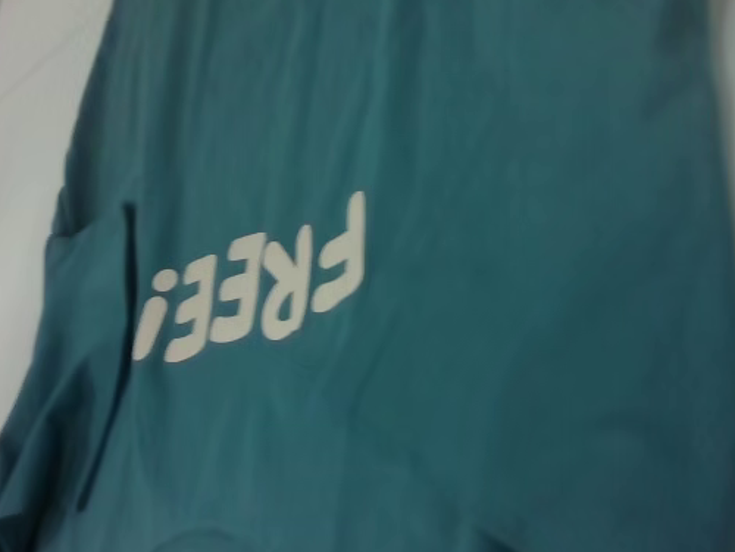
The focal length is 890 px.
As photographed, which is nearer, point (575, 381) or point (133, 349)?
point (575, 381)

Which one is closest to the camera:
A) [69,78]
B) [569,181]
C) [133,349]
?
[569,181]

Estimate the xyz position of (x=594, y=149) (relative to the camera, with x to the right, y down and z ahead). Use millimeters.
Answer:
(70, -39, 278)

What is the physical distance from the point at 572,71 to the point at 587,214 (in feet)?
0.174

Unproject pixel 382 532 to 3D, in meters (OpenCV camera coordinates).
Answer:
(0.005, 0.084, 0.293)

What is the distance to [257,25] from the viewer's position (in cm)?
48.9

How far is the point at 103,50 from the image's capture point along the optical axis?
2.176ft

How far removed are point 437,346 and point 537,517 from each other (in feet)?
0.238

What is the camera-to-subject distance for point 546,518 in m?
0.247

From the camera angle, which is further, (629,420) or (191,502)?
(191,502)

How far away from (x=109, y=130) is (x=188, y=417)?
274mm

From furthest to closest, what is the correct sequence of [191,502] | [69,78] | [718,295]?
1. [69,78]
2. [191,502]
3. [718,295]

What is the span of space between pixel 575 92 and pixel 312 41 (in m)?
0.184

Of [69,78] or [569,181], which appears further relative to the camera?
[69,78]

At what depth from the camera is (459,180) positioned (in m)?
0.320

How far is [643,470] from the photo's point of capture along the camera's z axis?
0.232m

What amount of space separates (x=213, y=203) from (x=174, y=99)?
0.340 ft

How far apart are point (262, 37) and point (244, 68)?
0.019 m

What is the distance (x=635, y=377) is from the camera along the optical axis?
0.242 m

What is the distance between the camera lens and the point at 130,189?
0.535 metres

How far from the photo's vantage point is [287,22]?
0.466m

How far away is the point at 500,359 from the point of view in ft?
0.913

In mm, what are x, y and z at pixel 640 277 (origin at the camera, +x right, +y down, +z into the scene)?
(76, 0, 252)
